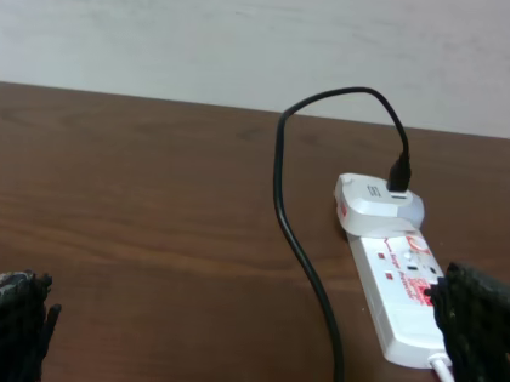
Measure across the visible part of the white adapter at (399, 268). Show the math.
True size ≈ 6.3 cm
Edges: (360, 279), (434, 259)
Size in pixels = √((434 − 360)² + (279 − 259)²) = 77 px
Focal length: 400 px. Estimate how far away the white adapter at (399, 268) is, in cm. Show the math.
Distance = focal length × true size / size in pixels = 400 × 6.3 / 77 = 32.7 cm
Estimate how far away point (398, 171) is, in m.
0.338
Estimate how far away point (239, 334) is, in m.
0.277
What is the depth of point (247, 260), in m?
0.340
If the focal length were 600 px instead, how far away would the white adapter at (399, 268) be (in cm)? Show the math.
Distance = focal length × true size / size in pixels = 600 × 6.3 / 77 = 49.1 cm
